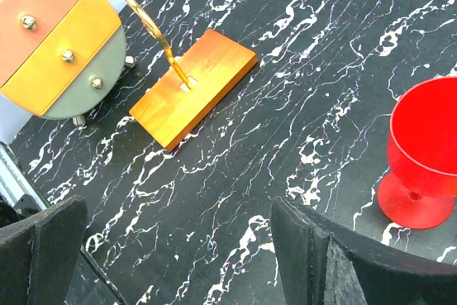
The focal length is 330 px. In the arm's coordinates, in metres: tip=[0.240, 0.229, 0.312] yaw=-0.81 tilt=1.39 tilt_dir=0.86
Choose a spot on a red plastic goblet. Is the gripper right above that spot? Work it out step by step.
Red plastic goblet: pixel (403, 198)
Spot straight below the gripper: (288, 282)
Error right in the image ~ 0.142 m
Error up in the image ~ 0.079 m
Image right, in the arm's axes = (cos(yaw), sin(yaw)) = (cos(-0.81), sin(-0.81)) = (0.689, -0.724)
Image up, in the arm's axes = (-sin(yaw), cos(yaw)) = (0.724, 0.689)
Move = error right * image right + error up * image up = 0.142 * (0.689, -0.724) + 0.079 * (0.724, 0.689) = (0.155, -0.048) m
New position = tip + move = (0.240, 0.229) + (0.155, -0.048) = (0.395, 0.181) m
Length of the move = sqrt(0.155**2 + (-0.048)**2) = 0.162 m
Lined up (within 0.02 m)? 0.162 >= 0.02, so no
